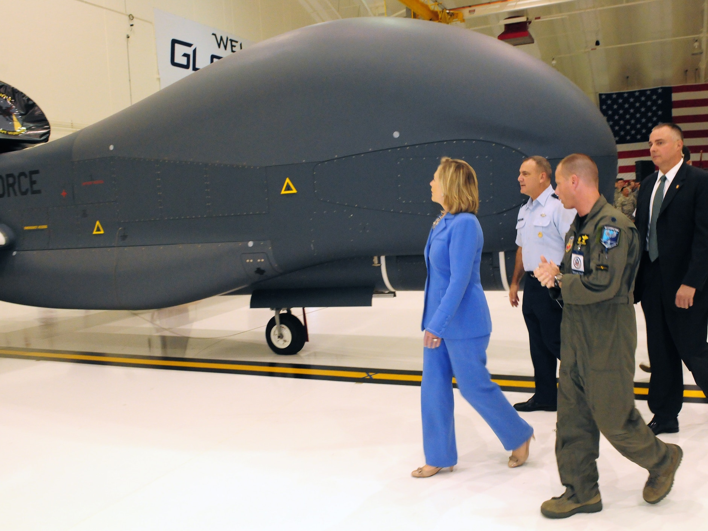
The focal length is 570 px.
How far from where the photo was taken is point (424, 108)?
14.0 feet

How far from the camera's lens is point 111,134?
5499mm

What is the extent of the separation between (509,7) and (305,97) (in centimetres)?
1192

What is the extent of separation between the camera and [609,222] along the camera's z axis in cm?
233

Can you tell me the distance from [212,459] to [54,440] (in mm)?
1269

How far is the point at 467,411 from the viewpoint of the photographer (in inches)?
154

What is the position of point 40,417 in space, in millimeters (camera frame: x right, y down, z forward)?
(-2383, 1153, 4335)

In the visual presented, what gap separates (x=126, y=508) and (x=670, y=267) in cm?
322

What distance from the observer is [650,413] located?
3.73 m

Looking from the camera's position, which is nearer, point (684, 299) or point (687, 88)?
point (684, 299)

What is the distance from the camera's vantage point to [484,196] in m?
4.26

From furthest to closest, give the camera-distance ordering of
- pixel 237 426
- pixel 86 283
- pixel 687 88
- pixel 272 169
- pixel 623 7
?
pixel 687 88 → pixel 623 7 → pixel 86 283 → pixel 272 169 → pixel 237 426

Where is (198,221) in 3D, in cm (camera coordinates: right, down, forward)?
(-141, -39, 513)

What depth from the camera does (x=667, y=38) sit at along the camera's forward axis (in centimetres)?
1911

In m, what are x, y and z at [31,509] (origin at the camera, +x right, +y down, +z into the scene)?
(-1.66, 1.26, 2.94)

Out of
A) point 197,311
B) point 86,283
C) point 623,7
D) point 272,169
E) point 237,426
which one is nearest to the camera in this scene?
point 237,426

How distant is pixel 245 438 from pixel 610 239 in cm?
254

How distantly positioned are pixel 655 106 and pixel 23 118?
2055cm

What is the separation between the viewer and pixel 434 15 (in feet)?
49.3

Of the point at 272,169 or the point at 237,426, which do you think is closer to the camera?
the point at 237,426

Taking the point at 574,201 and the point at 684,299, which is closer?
the point at 574,201

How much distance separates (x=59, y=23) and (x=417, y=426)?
10306 mm

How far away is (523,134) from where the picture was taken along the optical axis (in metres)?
4.12
